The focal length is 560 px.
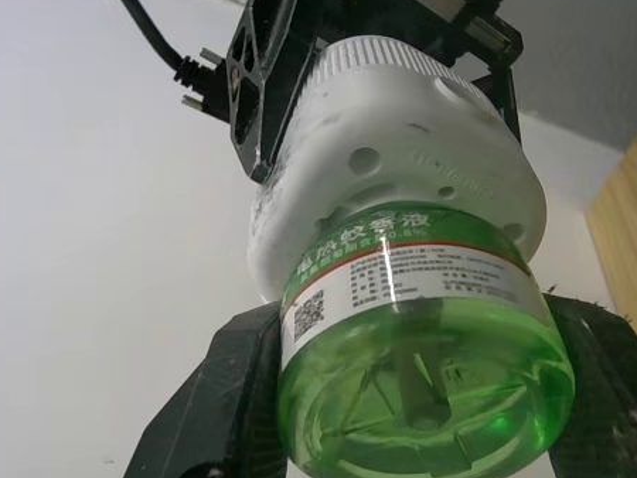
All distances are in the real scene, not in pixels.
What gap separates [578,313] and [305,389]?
0.04 m

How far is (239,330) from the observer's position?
0.07 metres

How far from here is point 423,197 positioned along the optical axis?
96mm

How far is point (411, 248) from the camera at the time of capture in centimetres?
7.7

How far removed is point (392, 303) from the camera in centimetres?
6.9

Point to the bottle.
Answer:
[416,364]

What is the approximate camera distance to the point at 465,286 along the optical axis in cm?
7.1

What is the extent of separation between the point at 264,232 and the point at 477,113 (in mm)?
43

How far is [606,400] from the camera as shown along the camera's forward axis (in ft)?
0.21

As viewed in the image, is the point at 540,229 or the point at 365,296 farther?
the point at 540,229

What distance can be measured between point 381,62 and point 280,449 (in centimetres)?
7.0

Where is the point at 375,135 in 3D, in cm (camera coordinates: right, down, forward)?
(0.9, -1.7, 9.0)

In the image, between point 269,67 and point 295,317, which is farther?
point 269,67

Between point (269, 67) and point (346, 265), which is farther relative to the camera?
point (269, 67)

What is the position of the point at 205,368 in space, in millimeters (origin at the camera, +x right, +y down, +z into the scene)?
(-14, 16, 70)

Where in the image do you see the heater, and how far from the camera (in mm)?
(397, 152), 92 mm

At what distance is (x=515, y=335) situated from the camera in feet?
0.23

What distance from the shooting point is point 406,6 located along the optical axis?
0.15 m
